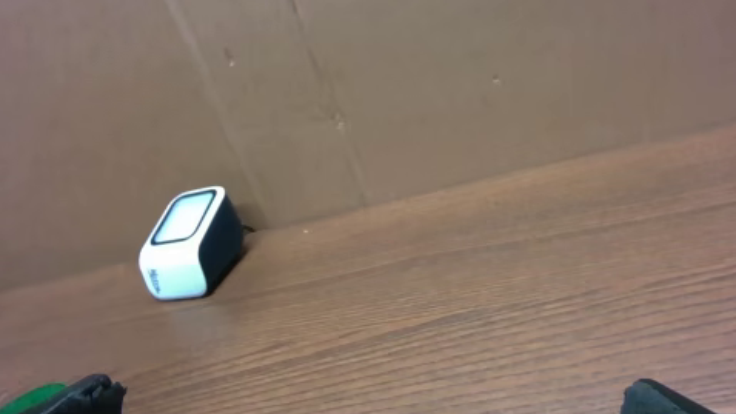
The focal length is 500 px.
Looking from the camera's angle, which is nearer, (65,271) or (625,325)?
(625,325)

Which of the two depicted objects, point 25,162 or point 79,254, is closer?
point 25,162

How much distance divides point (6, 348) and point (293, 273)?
0.39 m

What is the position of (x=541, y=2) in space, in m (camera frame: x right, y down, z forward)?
(0.184, -0.217, 0.527)

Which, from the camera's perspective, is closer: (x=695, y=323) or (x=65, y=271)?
(x=695, y=323)

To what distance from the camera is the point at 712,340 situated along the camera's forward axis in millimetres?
300

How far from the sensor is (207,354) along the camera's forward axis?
18.60 inches

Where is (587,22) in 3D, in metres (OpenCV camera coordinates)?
(0.234, -0.197, 0.528)

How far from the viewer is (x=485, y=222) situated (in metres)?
0.53

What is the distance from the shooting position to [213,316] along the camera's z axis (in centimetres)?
53.3

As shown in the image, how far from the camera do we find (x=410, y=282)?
0.47 metres

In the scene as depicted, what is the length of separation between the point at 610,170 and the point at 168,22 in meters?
0.54

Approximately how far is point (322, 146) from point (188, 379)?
0.32 m

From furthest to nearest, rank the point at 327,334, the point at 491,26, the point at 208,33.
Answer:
the point at 208,33 → the point at 491,26 → the point at 327,334

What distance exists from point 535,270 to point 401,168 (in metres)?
0.26

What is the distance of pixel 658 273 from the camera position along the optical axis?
1.213 feet

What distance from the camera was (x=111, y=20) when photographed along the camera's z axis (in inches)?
24.24

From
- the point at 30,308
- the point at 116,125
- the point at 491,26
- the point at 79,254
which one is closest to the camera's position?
the point at 491,26

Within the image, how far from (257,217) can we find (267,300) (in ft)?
0.69

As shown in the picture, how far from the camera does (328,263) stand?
0.56m

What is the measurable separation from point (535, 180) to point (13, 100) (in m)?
0.70

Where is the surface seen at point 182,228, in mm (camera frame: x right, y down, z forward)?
(-218, 26, 594)

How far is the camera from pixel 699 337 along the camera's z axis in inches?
12.04
